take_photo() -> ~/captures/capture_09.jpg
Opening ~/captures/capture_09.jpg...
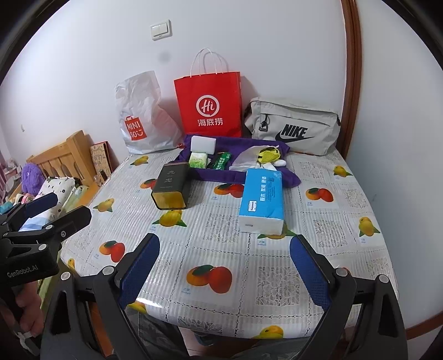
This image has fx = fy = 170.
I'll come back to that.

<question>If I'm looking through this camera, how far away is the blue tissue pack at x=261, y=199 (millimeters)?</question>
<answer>Around 340 mm</answer>
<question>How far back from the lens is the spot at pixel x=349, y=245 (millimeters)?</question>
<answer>Around 288 mm</answer>
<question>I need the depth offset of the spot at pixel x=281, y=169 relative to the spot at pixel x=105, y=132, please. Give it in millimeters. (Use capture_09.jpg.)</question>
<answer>Around -336 mm</answer>
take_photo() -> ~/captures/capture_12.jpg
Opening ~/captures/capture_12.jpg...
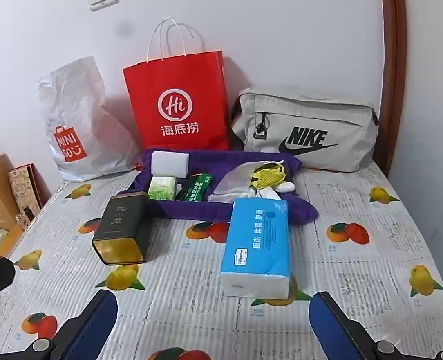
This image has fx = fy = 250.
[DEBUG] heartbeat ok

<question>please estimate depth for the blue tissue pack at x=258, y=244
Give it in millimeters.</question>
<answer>Around 323 mm</answer>
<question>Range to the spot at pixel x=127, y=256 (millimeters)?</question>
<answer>Around 375 mm</answer>
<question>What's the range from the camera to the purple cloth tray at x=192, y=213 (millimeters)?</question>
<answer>Around 459 mm</answer>
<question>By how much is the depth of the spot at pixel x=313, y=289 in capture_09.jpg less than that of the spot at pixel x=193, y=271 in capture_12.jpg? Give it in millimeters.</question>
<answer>293 mm</answer>
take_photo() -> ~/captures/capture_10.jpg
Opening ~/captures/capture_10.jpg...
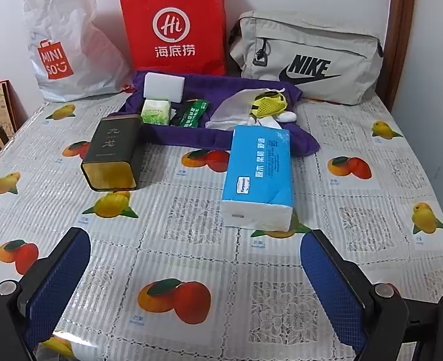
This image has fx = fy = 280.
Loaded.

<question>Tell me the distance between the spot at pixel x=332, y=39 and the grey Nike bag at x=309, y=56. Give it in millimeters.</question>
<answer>Around 74 mm</answer>
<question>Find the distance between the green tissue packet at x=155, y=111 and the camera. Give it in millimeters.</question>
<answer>Around 502 mm</answer>
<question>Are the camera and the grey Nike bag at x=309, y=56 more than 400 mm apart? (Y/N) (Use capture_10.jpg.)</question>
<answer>Y</answer>
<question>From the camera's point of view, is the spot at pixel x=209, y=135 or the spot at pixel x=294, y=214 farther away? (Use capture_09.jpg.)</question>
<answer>The spot at pixel x=209, y=135</answer>
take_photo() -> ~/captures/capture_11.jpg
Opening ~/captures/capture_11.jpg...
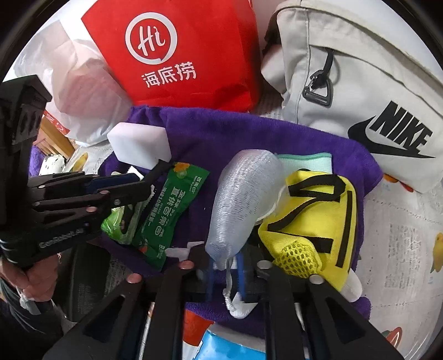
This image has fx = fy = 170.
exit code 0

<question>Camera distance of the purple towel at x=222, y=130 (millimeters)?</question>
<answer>Around 217 mm</answer>
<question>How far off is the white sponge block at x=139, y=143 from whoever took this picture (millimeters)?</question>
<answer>Around 173 mm</answer>
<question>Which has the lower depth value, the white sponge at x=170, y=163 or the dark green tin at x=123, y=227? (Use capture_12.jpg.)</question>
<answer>The dark green tin</answer>
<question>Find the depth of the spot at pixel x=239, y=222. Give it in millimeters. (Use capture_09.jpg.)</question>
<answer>Around 334 mm</answer>
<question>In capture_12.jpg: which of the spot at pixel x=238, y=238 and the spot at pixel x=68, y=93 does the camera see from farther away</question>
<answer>The spot at pixel x=68, y=93</answer>
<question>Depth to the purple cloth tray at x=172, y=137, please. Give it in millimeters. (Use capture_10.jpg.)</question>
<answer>Around 476 mm</answer>
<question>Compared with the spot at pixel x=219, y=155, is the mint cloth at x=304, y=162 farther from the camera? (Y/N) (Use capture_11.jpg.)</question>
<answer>N</answer>
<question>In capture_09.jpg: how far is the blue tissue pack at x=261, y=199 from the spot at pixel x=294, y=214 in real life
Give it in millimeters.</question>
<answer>Around 105 mm</answer>
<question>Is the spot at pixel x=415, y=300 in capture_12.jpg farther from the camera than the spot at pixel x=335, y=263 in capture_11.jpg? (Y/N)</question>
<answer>Y</answer>
